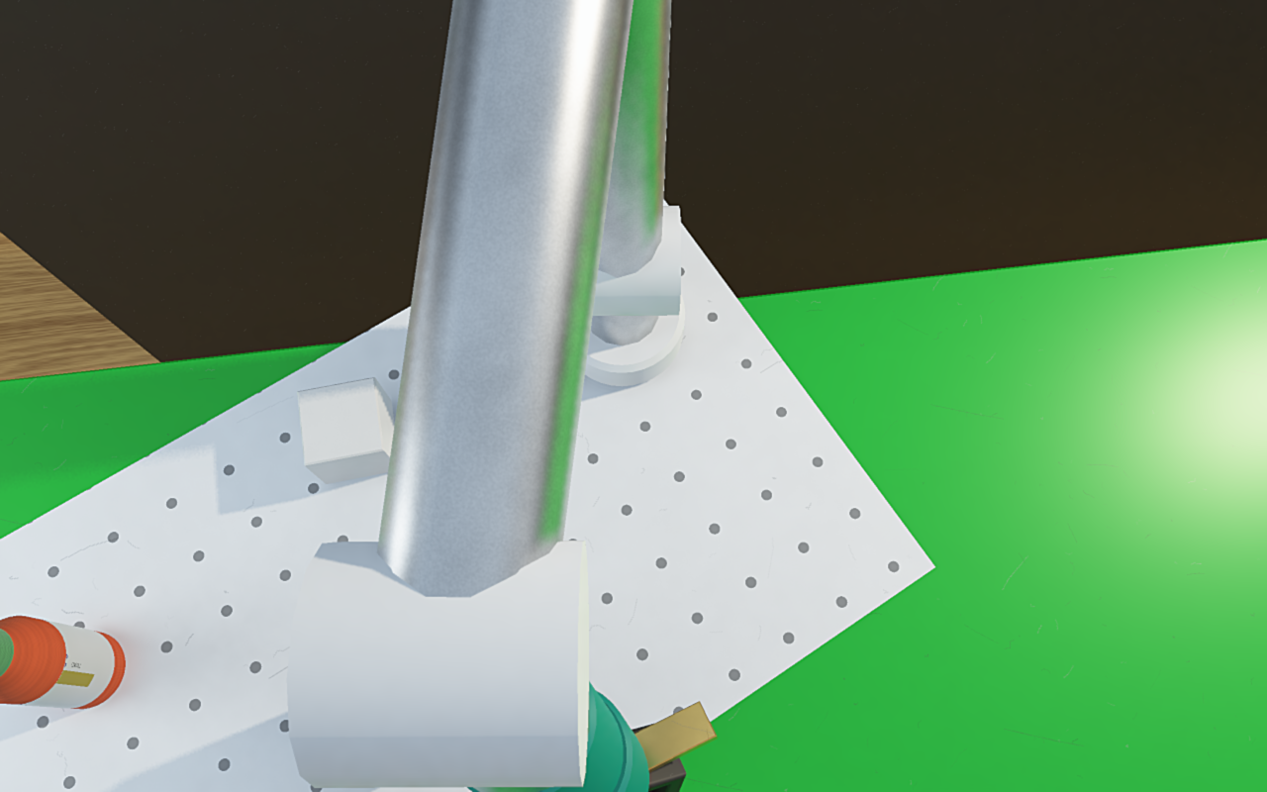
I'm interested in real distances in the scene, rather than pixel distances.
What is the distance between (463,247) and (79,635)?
0.486 m

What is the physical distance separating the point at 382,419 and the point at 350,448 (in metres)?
0.029

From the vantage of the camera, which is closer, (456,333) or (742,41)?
(456,333)

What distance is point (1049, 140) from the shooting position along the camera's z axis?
107.4 centimetres

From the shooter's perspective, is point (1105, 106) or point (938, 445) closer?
point (938, 445)

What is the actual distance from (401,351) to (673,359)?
0.626 feet

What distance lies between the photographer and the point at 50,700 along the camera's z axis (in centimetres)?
59.6

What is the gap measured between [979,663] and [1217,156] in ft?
2.579

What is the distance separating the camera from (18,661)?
55.9cm

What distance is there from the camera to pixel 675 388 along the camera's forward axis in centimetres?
71.8

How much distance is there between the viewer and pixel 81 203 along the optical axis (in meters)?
0.968

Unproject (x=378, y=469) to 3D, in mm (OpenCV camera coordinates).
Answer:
(-169, 49, 688)

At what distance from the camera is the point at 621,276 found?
59.8 cm

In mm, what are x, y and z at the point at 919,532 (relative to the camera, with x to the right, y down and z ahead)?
(189, 90, 687)

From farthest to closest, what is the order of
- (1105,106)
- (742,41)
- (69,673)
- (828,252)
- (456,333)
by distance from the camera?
(828,252) > (1105,106) > (742,41) > (69,673) > (456,333)

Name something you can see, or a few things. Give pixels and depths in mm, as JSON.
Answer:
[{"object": "block", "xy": [346, 430], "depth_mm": 656}]

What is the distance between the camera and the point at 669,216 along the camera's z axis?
0.606 m

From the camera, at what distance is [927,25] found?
86.9 cm
